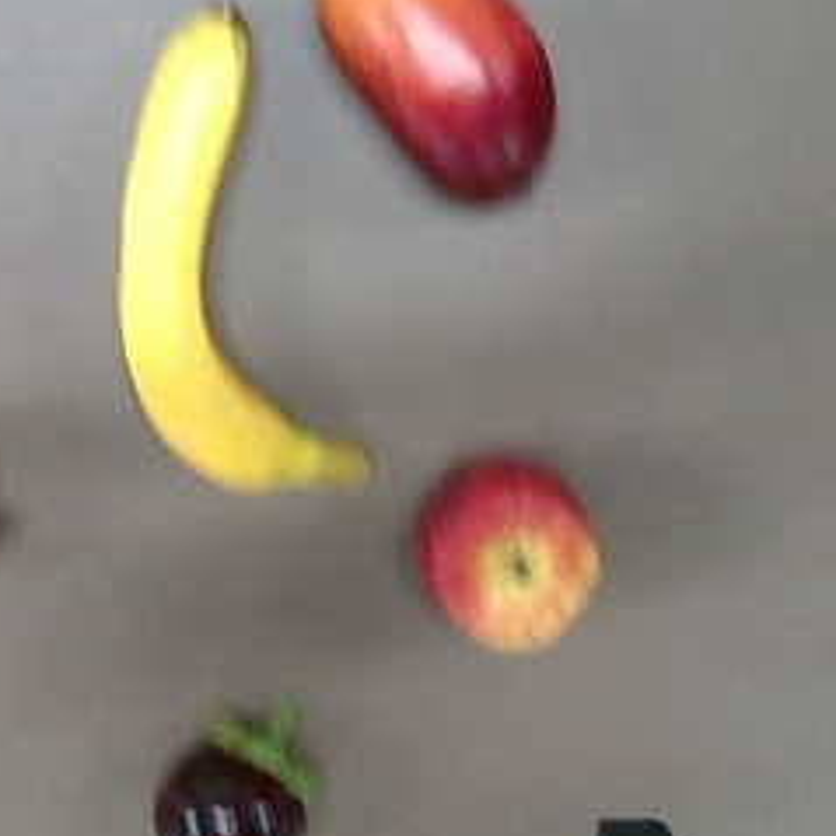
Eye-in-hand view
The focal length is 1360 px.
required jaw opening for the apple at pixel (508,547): 7.1 cm
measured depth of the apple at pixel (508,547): 49.4 cm
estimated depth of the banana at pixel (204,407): 51.6 cm
